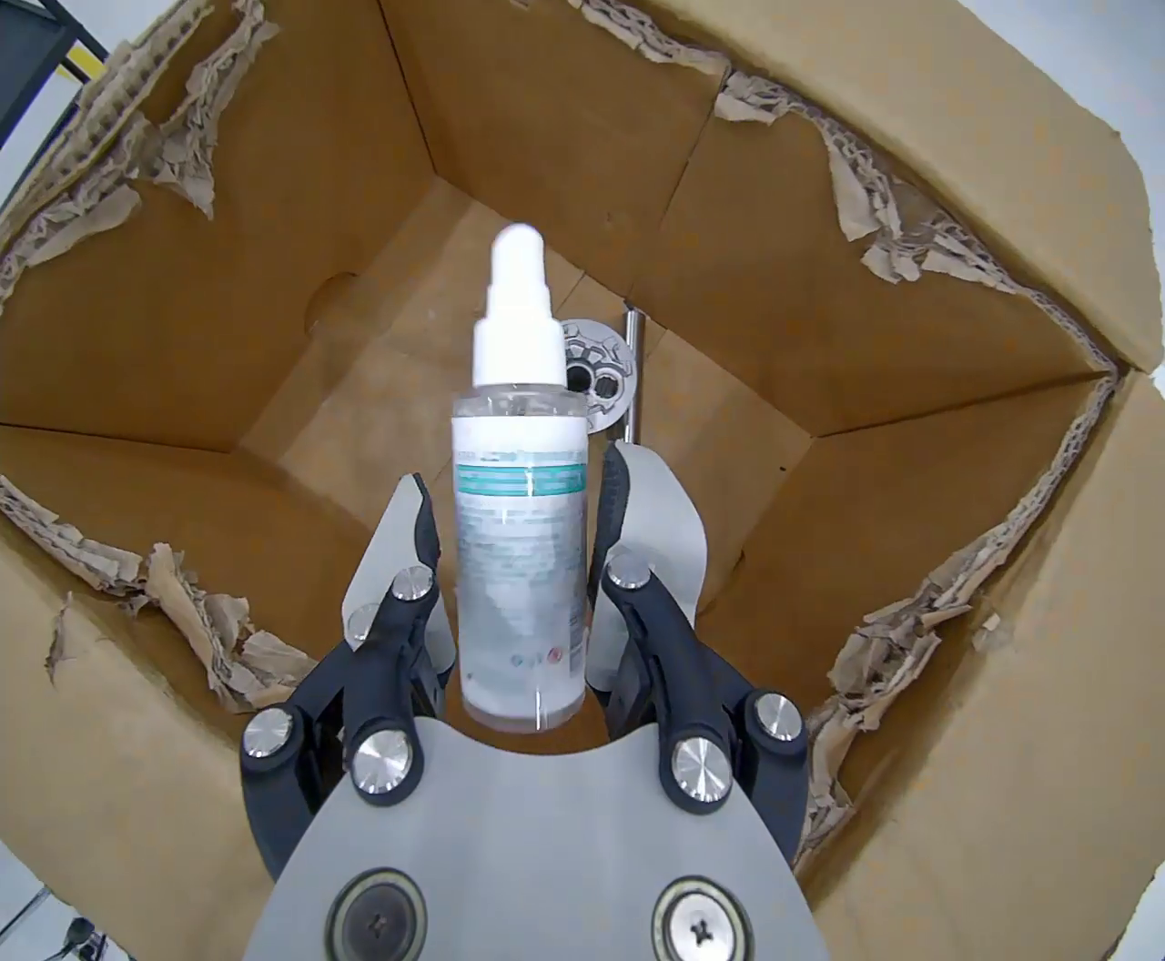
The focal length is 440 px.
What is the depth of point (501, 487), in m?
0.107
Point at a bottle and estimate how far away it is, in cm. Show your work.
Position in the image: (519, 582)
Edge pixels: (521, 224), (521, 733)
Size in pixels = 733 - 224 = 509 px
Actual size ~ 13.4 cm
Depth = focal length * actual size / size in pixels = 440 * 13.4 / 509 = 11.6 cm
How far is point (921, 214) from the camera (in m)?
0.117
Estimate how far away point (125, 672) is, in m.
0.110
